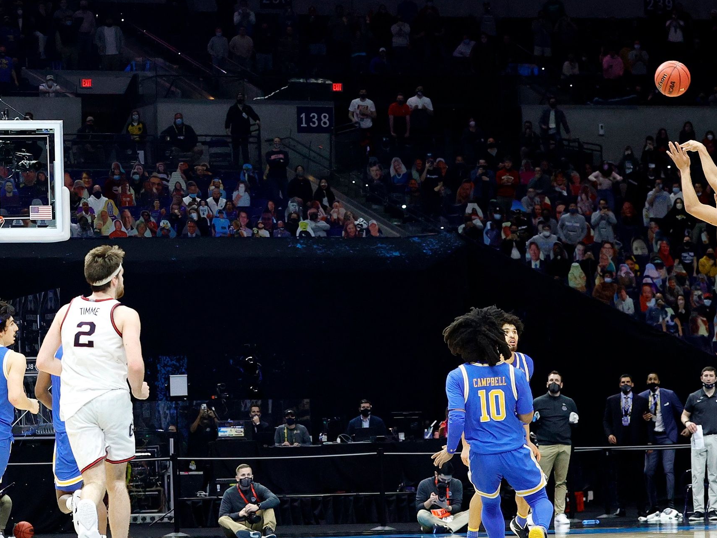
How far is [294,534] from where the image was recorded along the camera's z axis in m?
17.7

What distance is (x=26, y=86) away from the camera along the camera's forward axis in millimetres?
27879

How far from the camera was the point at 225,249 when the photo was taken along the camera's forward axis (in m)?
22.4

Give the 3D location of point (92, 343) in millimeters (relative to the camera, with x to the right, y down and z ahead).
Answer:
(-1714, 478, 8896)

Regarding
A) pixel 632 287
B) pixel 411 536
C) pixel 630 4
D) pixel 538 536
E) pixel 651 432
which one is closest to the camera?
pixel 538 536

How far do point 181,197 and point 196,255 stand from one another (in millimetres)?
1350

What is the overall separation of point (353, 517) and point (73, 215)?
22.1 feet

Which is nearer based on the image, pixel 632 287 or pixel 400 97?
pixel 632 287

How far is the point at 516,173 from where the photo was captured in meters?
26.8

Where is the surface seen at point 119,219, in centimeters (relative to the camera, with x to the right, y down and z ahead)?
(-387, -80, 2230)

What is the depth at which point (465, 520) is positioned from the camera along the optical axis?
17.7 meters

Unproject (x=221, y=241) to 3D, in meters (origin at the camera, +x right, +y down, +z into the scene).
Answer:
(-2.23, -0.45, 22.42)

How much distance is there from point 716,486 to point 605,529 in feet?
7.77

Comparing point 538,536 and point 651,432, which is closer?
point 538,536

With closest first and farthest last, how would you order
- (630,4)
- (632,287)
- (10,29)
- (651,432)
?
(651,432) < (632,287) < (10,29) < (630,4)

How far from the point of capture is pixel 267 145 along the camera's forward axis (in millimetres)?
24575

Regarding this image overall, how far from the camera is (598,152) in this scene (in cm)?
3047

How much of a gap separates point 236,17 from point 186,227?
10.6 metres

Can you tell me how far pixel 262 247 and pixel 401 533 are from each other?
21.8 feet

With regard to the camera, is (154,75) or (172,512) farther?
(154,75)

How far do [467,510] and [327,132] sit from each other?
9.73 m

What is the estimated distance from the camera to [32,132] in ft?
52.6

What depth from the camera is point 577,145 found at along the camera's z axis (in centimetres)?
3005
